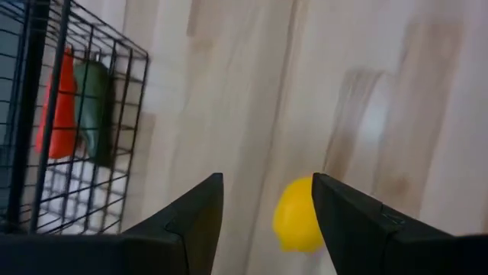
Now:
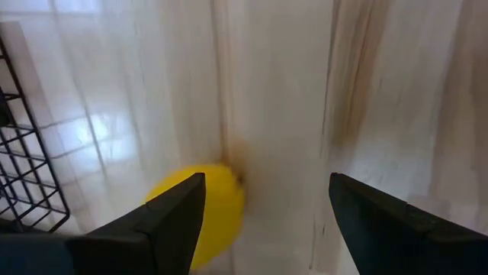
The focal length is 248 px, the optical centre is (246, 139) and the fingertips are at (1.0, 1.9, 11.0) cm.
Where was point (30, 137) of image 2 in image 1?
[120, 178]
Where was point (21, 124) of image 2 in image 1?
[119, 168]
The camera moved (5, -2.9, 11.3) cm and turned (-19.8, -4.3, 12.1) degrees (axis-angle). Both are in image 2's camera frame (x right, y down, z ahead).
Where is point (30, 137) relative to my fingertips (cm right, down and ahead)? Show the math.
Same point in image 1: (120, 178)
Lens distortion: small
With the camera's turn undone = (120, 178) rotated by (19.8, 4.3, -12.1) degrees = (145, 115)
Disparity in x = 145 - 30 = 115 px
Pixels from centre = 145 - 246 = -101 px
Depth = (focal length · move right - pixels from centre · move ahead) / disparity = (248 · 5 - (-101) · 11.3) / 115 = (1240 - (-1141.3)) / 115 = 2381.3 / 115 = 20.7 cm
Right of the camera ≈ -18.3 cm
Down from the camera ≈ -0.2 cm
Offset = (right, down, depth) - fingertips = (-18.3, -0.2, 20.7) - (1.0, 1.9, 11.0) = (-19.3, -2.1, 9.7) cm
Between the fingers? no
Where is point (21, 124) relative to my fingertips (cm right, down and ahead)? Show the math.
Same point in image 1: (119, 168)
Lens distortion: small
With the camera's turn undone = (119, 168) rotated by (19.8, 4.3, -12.1) degrees = (141, 106)
Disparity in x = 141 - 21 = 120 px
Pixels from centre = 141 - 246 = -105 px
Depth = (focal length · move right - pixels from centre · move ahead) / disparity = (248 · 5 - (-105) · 11.3) / 120 = (1240 - (-1186.5)) / 120 = 2426.5 / 120 = 20.2 cm
Right of the camera ≈ -18.6 cm
Down from the camera ≈ -1.2 cm
Offset = (right, down, depth) - fingertips = (-18.6, -1.2, 20.2) - (1.0, 1.9, 11.0) = (-19.6, -3.1, 9.2) cm
Between the fingers? no
